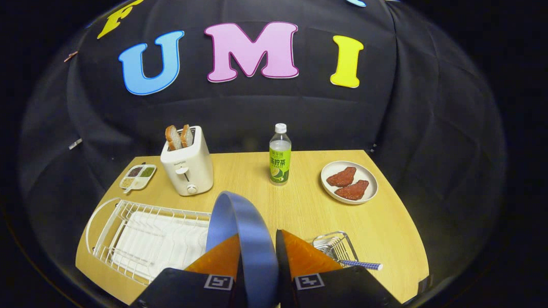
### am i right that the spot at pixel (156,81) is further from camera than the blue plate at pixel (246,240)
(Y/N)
Y

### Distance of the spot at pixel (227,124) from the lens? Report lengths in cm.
63.4 cm

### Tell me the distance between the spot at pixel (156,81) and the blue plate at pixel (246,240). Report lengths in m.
0.663 m

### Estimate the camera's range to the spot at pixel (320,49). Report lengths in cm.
50.4 cm

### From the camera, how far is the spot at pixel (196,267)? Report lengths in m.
0.067 m

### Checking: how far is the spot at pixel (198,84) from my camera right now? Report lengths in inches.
20.0 in

